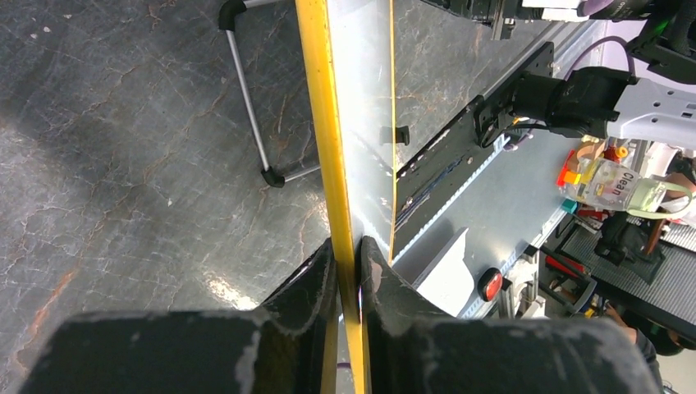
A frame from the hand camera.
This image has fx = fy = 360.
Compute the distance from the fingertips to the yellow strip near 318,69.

approximately 7.7 centimeters

